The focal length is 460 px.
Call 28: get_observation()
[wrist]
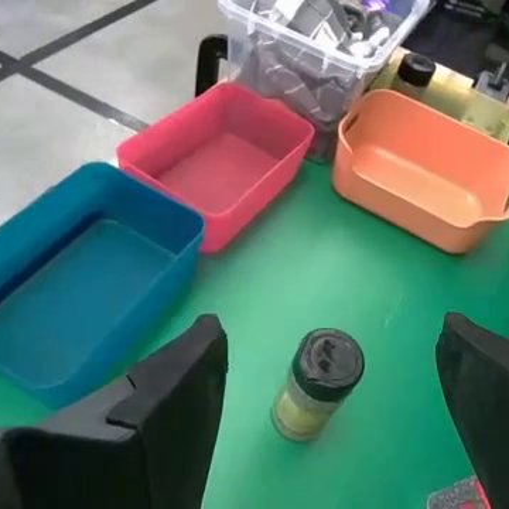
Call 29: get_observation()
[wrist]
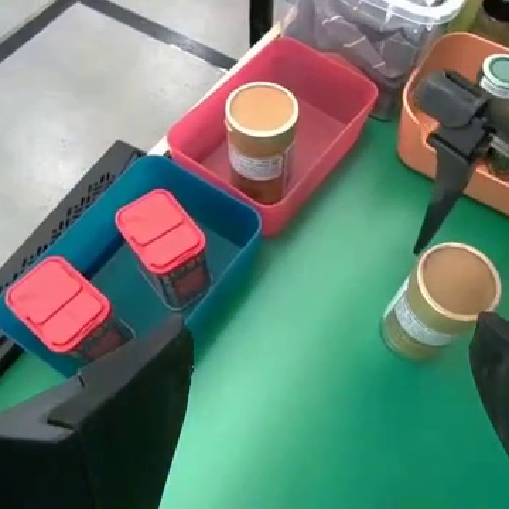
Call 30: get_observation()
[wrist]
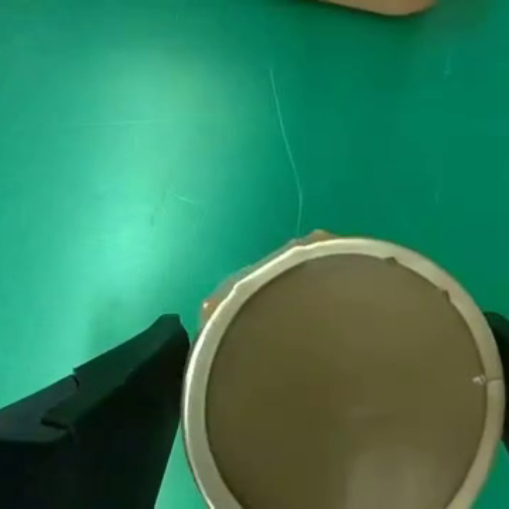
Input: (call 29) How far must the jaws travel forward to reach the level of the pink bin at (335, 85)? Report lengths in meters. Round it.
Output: 0.42 m forward.
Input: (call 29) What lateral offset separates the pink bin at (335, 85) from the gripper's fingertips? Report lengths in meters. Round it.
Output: Best guess: 0.04 m right.
